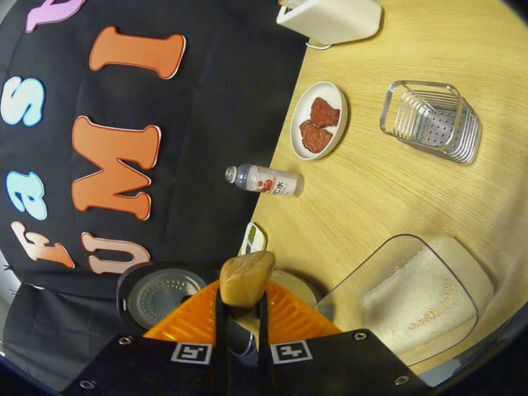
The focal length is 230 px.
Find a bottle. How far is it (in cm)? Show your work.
Location: (265, 181)
Endpoints: (225, 173), (301, 186)
Apparent span = sqrt((301 - 225)^2 + (186 - 173)^2) = 77 px
Real span ≈ 18.7 cm
Distance from the camera = focal length * real span / apparent span = 230 * 18.7 / 77 = 55.9 cm
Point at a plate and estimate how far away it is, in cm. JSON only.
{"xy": [319, 119], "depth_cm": 50.6}
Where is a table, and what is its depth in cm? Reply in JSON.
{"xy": [409, 202], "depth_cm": 26.1}
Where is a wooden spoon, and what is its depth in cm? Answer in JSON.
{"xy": [245, 278], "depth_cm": 10.8}
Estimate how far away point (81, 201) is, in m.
0.683
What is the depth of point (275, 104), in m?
0.714
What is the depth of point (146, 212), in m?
0.762
